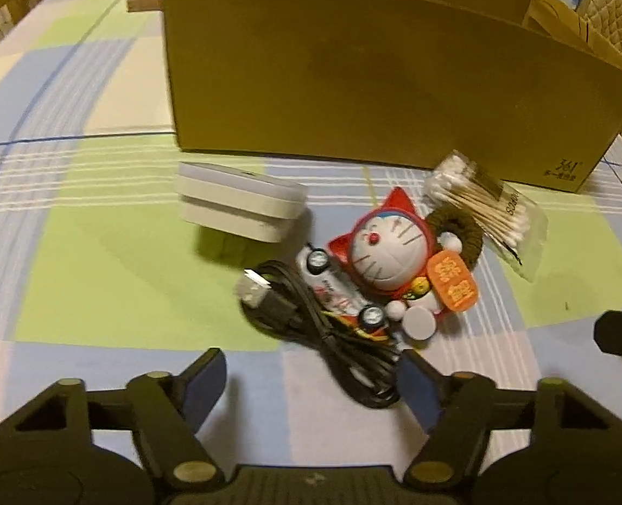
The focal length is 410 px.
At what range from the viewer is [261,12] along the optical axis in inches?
7.31

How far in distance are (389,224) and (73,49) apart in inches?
15.47

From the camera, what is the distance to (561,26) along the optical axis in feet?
0.941

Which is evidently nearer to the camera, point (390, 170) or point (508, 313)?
point (508, 313)

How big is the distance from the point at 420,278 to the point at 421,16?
5.48 inches

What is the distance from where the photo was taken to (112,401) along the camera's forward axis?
3.30 inches

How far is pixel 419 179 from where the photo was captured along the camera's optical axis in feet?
0.921

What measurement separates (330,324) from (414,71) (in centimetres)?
15.2

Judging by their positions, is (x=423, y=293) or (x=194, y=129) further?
(x=194, y=129)

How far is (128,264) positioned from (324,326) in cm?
11.4

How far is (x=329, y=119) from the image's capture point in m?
0.248

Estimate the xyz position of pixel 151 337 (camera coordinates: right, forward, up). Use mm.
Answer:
(-79, 187, -42)

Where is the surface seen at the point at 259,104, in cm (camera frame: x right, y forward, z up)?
(-3.2, 23.7, 9.1)

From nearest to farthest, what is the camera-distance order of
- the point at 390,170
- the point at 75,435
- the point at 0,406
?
the point at 75,435
the point at 0,406
the point at 390,170

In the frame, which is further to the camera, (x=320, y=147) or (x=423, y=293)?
(x=320, y=147)

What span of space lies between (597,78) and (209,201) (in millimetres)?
258

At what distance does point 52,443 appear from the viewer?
5.9 cm

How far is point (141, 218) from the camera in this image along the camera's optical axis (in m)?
0.230

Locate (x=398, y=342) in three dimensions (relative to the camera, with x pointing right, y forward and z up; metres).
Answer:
(0.045, 0.202, -0.046)

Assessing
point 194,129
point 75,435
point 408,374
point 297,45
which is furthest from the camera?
point 194,129

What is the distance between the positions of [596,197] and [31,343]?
0.443 metres

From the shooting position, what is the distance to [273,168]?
0.268 metres

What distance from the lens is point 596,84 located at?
0.680ft
